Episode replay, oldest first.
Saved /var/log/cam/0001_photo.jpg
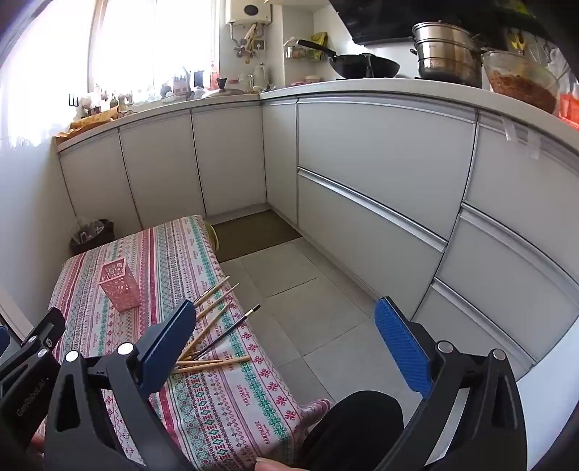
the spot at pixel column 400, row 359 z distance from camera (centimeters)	8
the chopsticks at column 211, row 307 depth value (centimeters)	44
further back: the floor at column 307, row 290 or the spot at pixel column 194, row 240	floor at column 307, row 290
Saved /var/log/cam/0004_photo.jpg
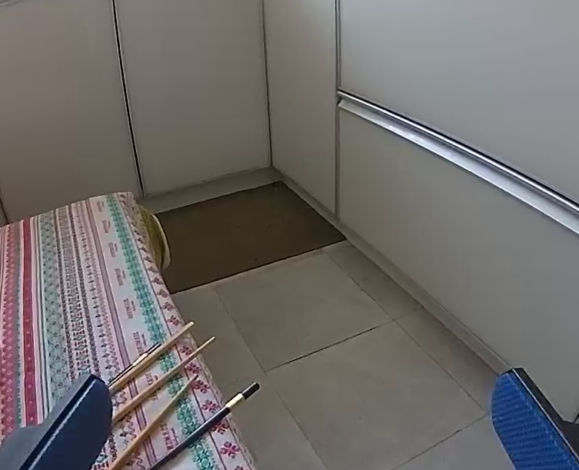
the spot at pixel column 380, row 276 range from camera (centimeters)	110
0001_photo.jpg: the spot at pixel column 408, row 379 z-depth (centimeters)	7
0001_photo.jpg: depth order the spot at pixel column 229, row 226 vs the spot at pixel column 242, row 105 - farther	spot at pixel column 229, row 226
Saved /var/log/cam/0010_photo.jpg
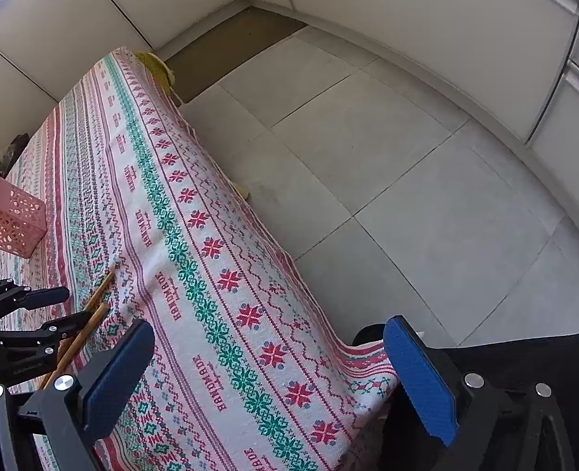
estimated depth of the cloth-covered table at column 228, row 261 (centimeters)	19
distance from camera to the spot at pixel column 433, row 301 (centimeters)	43
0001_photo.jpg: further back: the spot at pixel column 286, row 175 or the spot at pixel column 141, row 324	spot at pixel column 286, row 175
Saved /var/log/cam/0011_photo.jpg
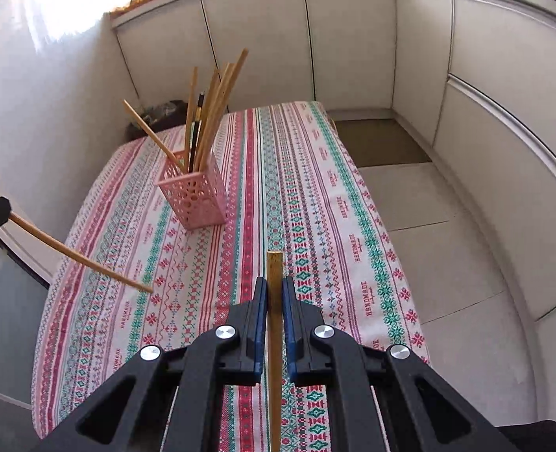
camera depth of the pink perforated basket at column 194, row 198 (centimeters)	31
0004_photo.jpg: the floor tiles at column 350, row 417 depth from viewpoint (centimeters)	76
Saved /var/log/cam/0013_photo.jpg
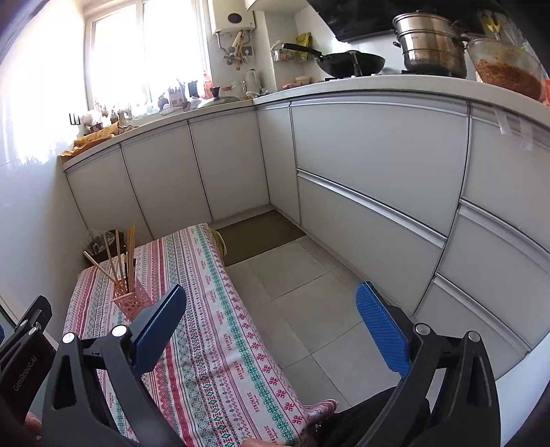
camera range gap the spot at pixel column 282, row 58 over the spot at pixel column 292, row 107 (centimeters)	34
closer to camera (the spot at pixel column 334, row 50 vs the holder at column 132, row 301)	holder at column 132, row 301
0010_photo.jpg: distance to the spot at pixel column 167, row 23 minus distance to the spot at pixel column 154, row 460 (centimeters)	64
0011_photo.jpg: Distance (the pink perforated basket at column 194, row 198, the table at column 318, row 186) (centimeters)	20
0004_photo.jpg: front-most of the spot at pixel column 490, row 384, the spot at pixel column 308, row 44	spot at pixel column 490, row 384
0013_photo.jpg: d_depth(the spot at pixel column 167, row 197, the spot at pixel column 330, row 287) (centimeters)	25
